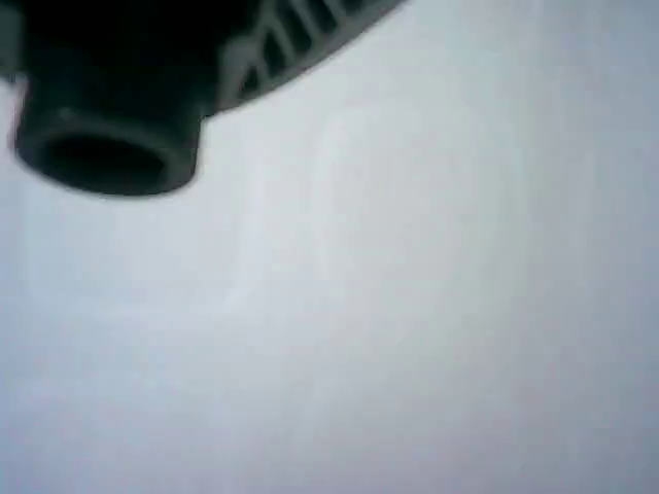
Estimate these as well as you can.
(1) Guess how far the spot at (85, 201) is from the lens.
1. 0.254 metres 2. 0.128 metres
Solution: 1
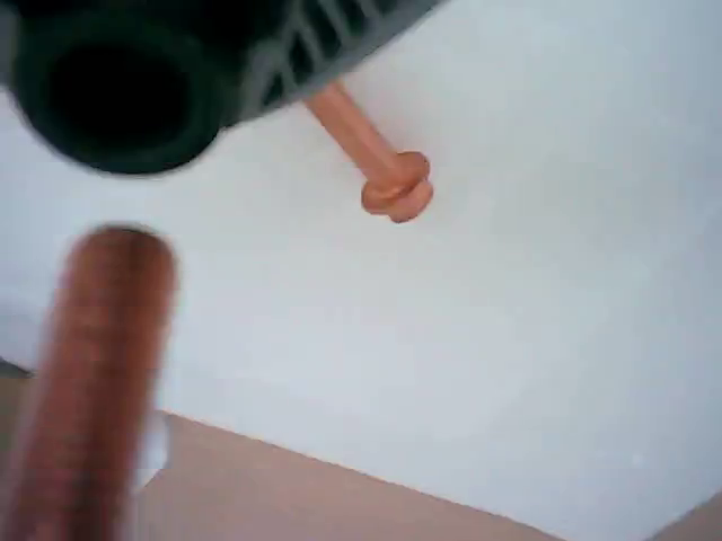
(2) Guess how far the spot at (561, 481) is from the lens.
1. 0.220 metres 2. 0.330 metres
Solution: 1
